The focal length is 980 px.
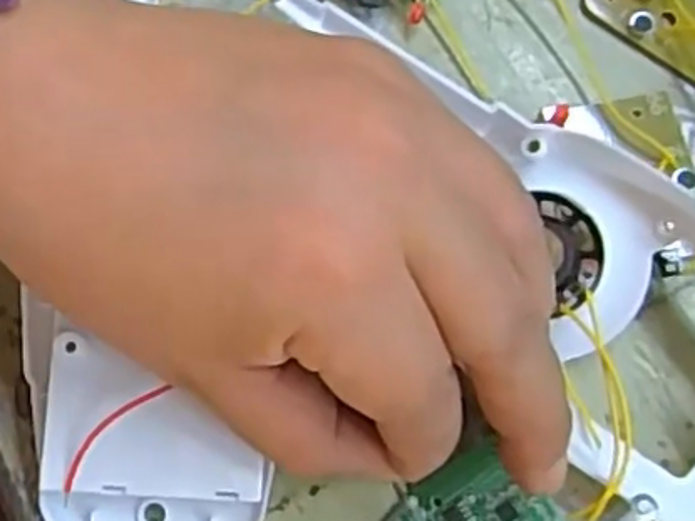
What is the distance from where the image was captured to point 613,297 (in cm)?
21.9

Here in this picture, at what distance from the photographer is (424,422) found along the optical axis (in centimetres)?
18.1

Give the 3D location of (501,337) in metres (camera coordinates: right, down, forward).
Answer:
(0.027, 0.013, 0.176)

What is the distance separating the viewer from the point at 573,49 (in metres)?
0.25

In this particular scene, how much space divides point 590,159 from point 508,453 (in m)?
0.07

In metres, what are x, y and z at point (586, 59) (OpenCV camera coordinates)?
(0.061, -0.052, 0.250)

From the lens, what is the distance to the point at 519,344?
0.18 meters

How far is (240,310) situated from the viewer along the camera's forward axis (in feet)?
0.52

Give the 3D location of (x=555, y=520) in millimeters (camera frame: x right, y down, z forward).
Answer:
(43, 54, 210)

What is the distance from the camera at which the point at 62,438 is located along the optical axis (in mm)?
205

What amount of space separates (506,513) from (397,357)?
6.4 cm

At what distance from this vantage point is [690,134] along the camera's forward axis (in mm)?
245

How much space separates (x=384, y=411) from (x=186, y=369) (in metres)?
0.04

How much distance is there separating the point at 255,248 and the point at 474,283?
0.04 m

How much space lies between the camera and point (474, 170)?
17.9 centimetres

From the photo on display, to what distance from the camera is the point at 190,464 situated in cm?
20.6
